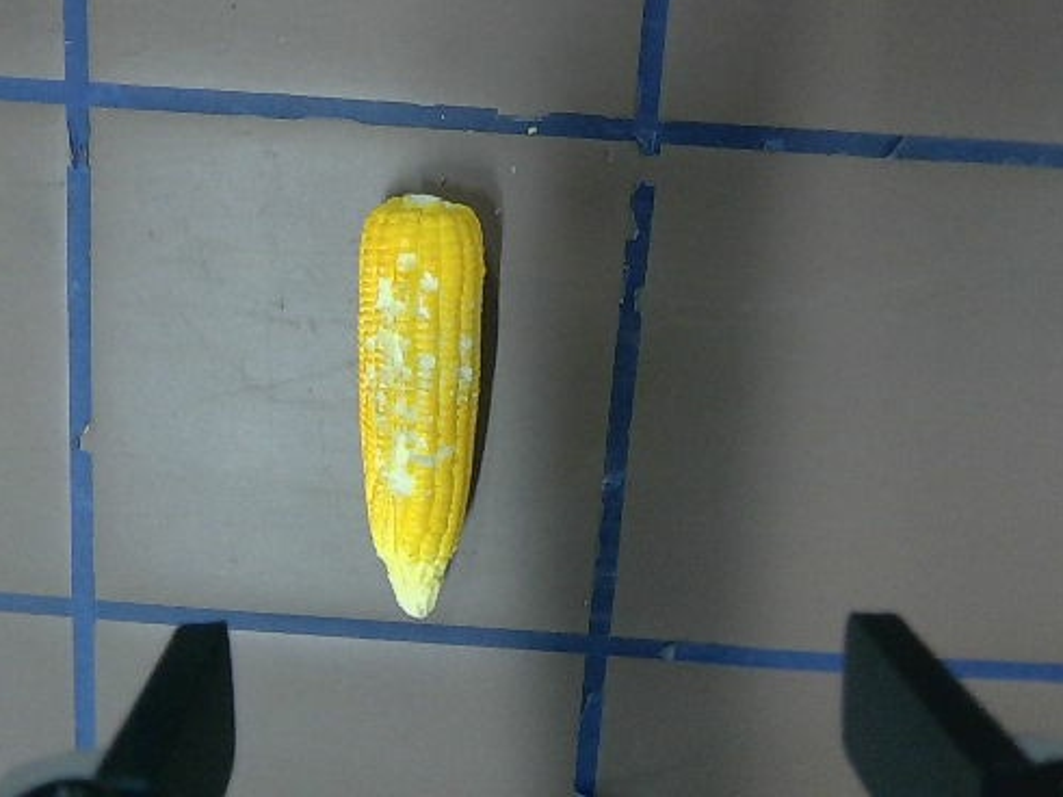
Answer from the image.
<question>What's the minimum gripper opening that fits around the corn?
1: 7.5 cm
2: 5.3 cm</question>
<answer>2: 5.3 cm</answer>
<question>What's the depth to the corn?
1: 21.1 cm
2: 10.4 cm
3: 43.0 cm
4: 5.1 cm</question>
<answer>3: 43.0 cm</answer>
<question>How long does the corn measure from end to end?
1: 20.5 cm
2: 10.1 cm
3: 14.4 cm</question>
<answer>1: 20.5 cm</answer>
